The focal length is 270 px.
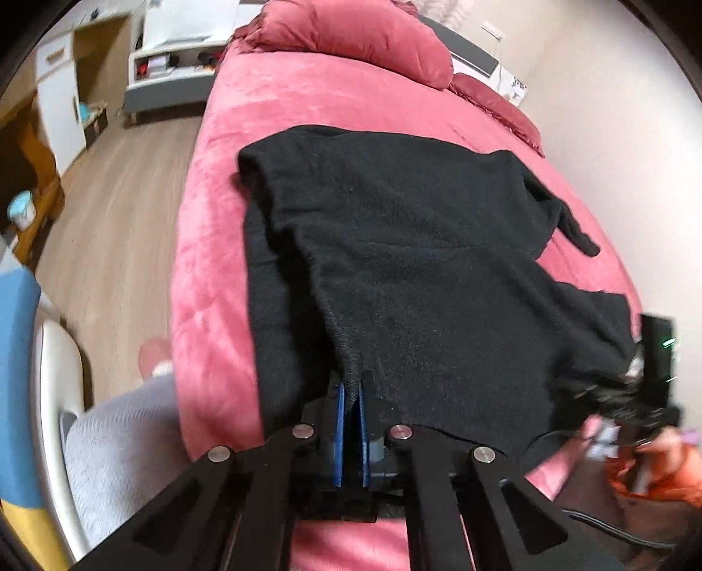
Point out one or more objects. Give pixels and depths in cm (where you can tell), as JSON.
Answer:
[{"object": "black garment", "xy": [417, 245]}, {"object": "pink bed", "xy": [271, 109], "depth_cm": 31.3}]

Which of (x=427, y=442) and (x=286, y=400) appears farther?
(x=286, y=400)

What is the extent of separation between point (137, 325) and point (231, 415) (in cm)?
66.3

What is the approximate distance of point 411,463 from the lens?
0.066m

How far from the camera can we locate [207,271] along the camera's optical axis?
0.602 ft

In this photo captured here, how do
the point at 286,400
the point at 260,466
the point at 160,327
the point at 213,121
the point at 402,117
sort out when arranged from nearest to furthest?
the point at 260,466, the point at 286,400, the point at 213,121, the point at 402,117, the point at 160,327

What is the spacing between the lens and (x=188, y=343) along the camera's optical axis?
15.9 centimetres

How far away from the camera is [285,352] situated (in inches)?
6.35

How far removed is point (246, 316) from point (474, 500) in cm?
16.6

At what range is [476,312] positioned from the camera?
203mm

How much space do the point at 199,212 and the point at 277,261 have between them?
101 mm

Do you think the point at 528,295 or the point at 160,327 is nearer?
the point at 528,295

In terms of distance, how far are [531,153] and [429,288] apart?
1.219 metres

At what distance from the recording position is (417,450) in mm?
70

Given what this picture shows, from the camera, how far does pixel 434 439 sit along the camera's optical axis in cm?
7.4

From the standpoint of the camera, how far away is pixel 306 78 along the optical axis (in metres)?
0.422

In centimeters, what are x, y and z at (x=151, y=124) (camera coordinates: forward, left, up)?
(96.0, 110.9, 102.1)

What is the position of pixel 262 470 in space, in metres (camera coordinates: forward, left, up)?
(0.061, 0.023, -0.046)
